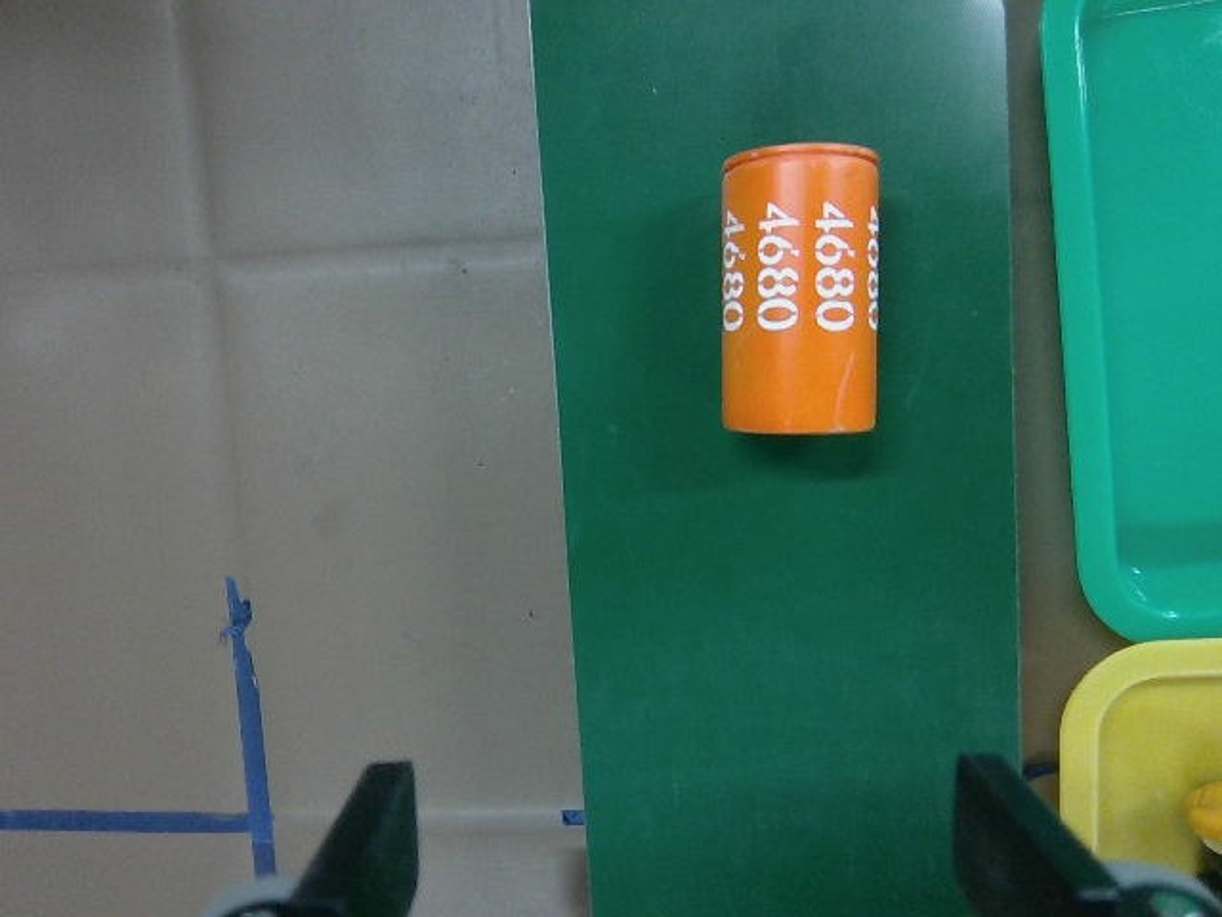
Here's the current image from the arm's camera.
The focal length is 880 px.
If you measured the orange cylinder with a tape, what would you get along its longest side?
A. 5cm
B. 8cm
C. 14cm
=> B.
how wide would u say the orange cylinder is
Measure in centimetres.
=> 5cm
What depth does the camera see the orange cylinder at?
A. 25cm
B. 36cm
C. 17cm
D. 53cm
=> A.
